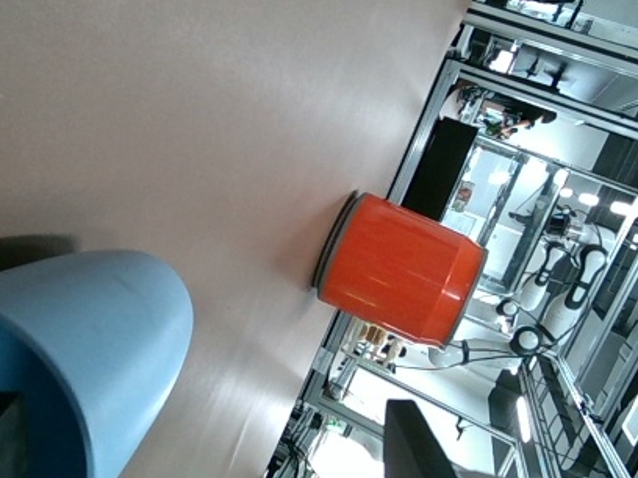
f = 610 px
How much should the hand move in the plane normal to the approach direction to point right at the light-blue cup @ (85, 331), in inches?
left by 1.4 inches and up by 1.0 inches
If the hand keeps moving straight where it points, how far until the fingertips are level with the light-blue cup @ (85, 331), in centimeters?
0.9 centimeters
